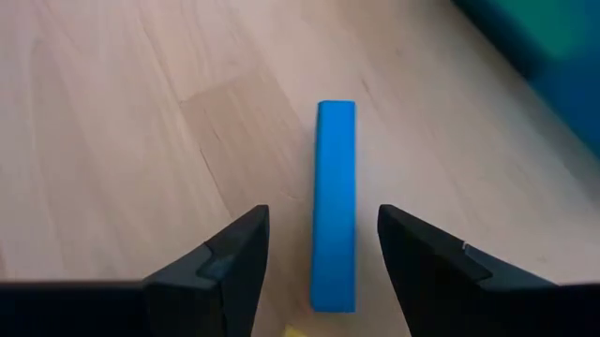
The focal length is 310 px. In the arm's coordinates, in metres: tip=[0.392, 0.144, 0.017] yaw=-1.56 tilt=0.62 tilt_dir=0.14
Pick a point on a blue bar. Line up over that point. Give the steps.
Blue bar: at (335, 215)
Where the gripper would land: (329, 220)
Offset right in the picture: about 0.002 m
Offset up in the picture: about 0.001 m
Picture right, in the arm's axes = (cos(yaw), sin(yaw)) = (cos(-1.56), sin(-1.56)) = (0.011, -1.000)
Picture up, in the arm's axes = (-sin(yaw), cos(yaw)) = (1.000, 0.011)
Move = offset right * picture right + offset up * picture up = 0.002 * (0.011, -1.000) + 0.001 * (1.000, 0.011) = (0.001, -0.002) m
Goal = tip + move = (0.392, 0.144) + (0.001, -0.002) = (0.393, 0.142) m
Length of the move = sqrt(0.001^2 + (-0.002)^2) = 0.002 m
Lined up before the move (within 0.02 m)? 0.002 < 0.02, so yes
